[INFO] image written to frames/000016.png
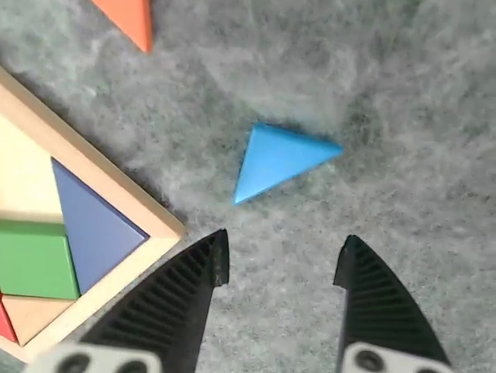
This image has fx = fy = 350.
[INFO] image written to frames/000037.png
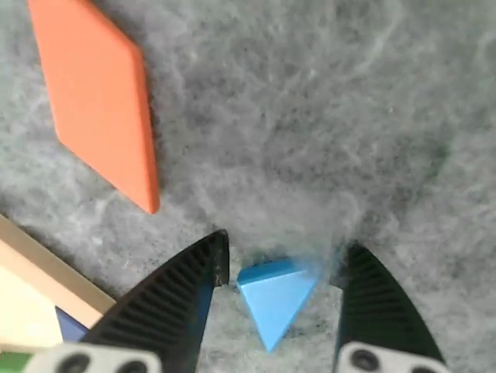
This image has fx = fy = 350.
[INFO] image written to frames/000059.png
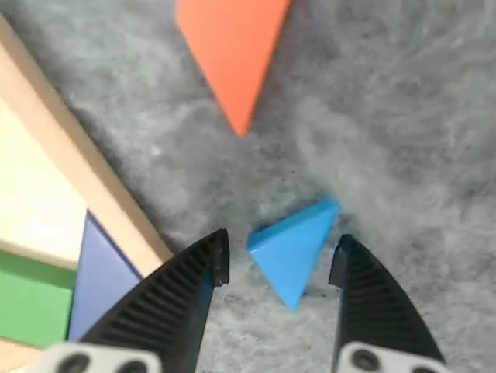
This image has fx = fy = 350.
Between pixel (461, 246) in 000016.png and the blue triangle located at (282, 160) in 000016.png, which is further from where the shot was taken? Pixel (461, 246) in 000016.png
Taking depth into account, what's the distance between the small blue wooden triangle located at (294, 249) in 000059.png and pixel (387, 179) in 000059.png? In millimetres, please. ~38 mm
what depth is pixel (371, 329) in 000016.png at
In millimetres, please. ~83 mm
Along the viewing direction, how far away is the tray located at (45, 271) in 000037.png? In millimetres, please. ~121 mm
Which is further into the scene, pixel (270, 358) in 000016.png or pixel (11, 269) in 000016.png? Pixel (270, 358) in 000016.png
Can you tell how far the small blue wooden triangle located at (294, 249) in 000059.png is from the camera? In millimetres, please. ~118 mm
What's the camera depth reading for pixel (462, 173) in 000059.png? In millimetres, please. ~113 mm
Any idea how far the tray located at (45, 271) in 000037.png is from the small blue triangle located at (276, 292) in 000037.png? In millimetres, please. ~80 mm
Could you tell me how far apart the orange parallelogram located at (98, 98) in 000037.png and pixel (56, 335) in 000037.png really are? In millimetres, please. ~102 mm
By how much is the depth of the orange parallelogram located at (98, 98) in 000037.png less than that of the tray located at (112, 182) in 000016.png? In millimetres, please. 39 mm
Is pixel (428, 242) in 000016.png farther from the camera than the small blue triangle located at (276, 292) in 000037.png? Yes
